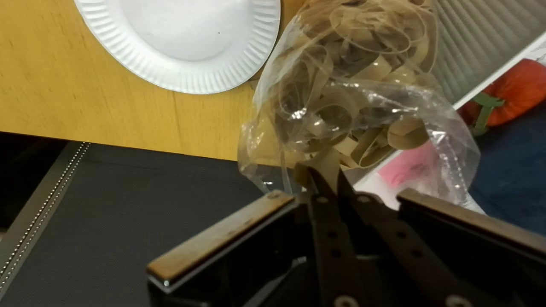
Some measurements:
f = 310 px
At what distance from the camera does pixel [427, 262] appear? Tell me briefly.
The depth is 8.4 centimetres.

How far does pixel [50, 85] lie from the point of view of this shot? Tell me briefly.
46.1 centimetres or so.

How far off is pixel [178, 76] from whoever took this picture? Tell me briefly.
Roughly 41.1 centimetres from the viewpoint.

